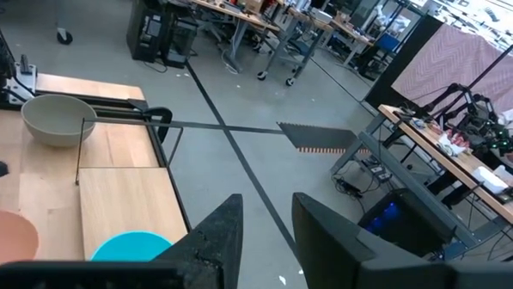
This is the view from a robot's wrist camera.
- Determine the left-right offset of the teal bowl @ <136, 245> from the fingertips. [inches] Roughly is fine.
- 7 in to the left
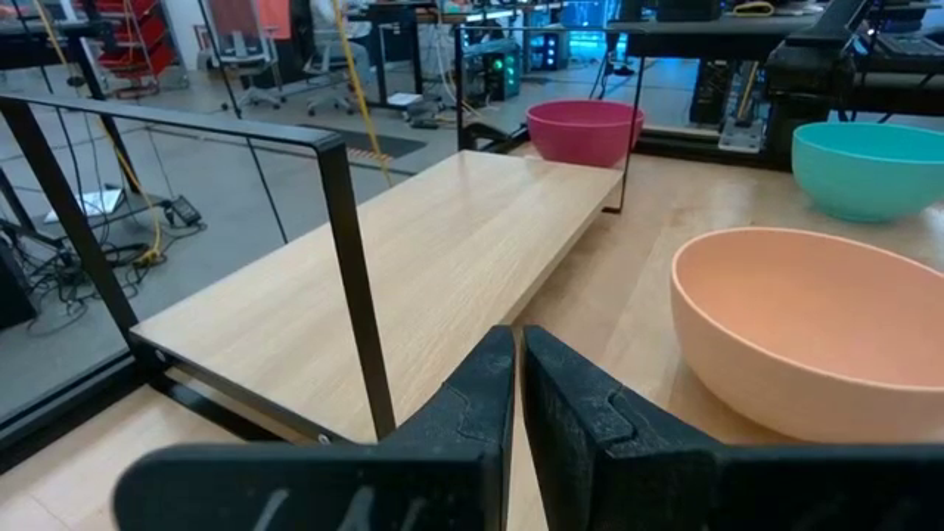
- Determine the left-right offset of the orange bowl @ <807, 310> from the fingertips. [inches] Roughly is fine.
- 8 in to the right
